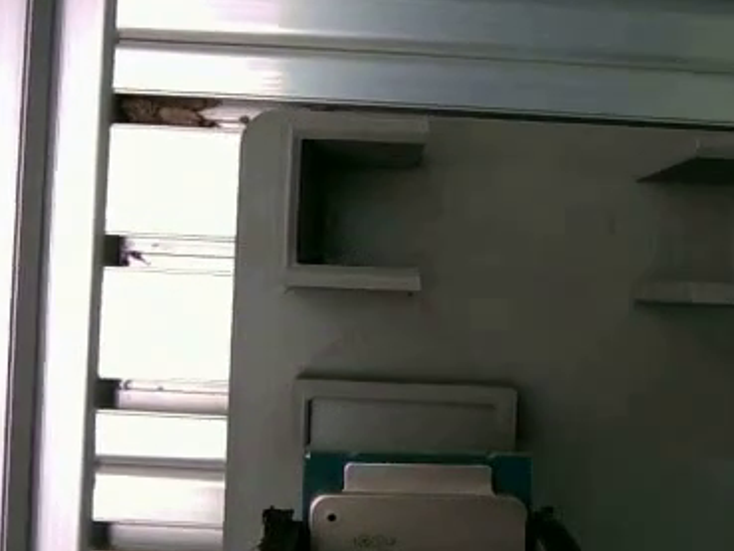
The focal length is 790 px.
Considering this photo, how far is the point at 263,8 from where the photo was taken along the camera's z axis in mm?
220

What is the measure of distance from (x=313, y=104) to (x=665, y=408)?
5.02 inches

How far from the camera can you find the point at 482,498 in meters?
0.15

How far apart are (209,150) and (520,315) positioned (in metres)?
0.10

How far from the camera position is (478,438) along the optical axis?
20.0 centimetres

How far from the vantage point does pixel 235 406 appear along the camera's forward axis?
21.2 centimetres

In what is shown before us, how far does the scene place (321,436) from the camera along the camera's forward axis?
7.87 inches

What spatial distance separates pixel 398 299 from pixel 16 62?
124 mm

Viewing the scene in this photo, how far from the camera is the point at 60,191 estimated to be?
0.719 ft

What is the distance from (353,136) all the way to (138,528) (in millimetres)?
126

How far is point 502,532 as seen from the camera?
0.15 m

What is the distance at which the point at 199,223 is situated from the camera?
219 millimetres

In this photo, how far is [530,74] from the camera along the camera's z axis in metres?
0.22

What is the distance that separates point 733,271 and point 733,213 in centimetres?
1.6

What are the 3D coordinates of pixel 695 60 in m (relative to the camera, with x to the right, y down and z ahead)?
(0.092, -0.060, 0.221)

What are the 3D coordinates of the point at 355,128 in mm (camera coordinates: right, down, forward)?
(-3, -33, 176)

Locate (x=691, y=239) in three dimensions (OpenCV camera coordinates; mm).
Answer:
(88, -10, 214)

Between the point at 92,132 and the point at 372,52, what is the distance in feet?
0.27
